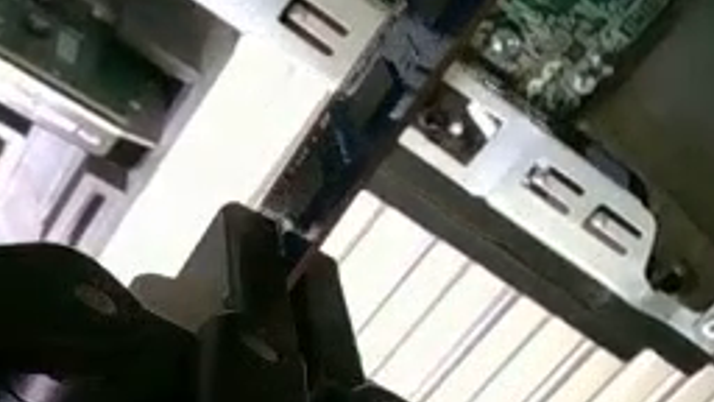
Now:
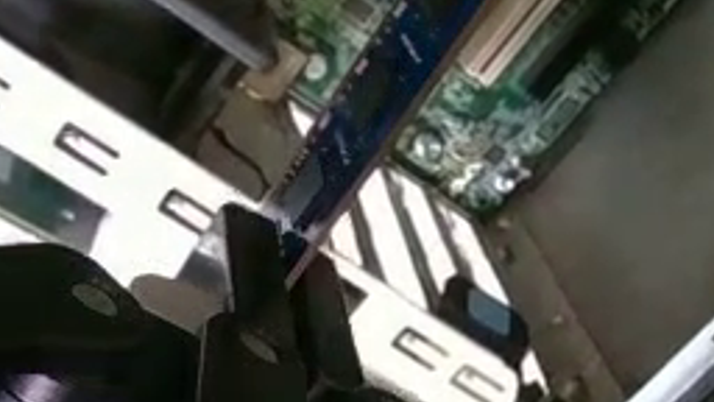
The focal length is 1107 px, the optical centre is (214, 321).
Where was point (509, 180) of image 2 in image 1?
[589, 79]
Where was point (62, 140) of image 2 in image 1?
out of view
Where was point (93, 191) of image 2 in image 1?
out of view
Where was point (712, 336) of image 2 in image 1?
out of view
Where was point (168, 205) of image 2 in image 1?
[290, 15]
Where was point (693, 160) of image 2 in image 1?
out of view
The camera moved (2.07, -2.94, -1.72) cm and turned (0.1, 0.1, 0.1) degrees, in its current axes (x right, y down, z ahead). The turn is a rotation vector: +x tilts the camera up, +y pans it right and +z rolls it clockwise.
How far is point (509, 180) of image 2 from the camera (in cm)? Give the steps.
Match in image 1: (589, 79)
Lens distortion: small
Without the rotation = (589, 79) rotated by (-0.1, -0.1, -0.1) degrees = (586, 81)
Parallax in y = 81 - 180 = -99 px
Pixels from centre = 81 - 321 = -240 px
Depth = (focal length × move down - pixels from centre × move ahead) / parallax = (1107 × (-2.94) - (-240) × (-1.72)) / (-99) = (-3254.58 - 412.8) / (-99) = -3667.38 / (-99) = 37.0 cm
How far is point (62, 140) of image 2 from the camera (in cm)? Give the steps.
Match in image 1: out of view, so can't triangulate
Depth by eye ≈ 19.4 cm
